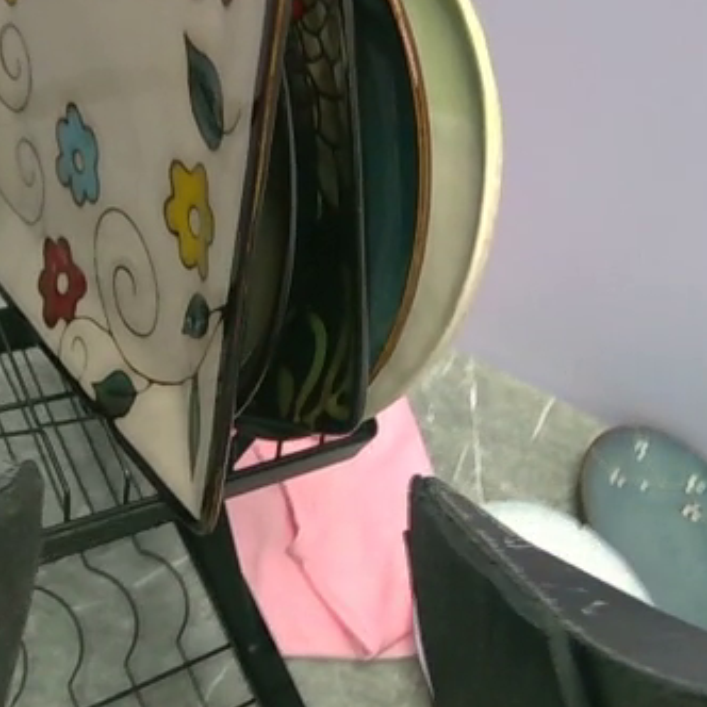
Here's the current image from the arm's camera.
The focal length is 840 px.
camera range to the cream floral plate @ (120, 22) (inches):
9.7
fingertip-to-cream floral plate @ (120, 22) lateral offset (inches; positive means right):
-1.4
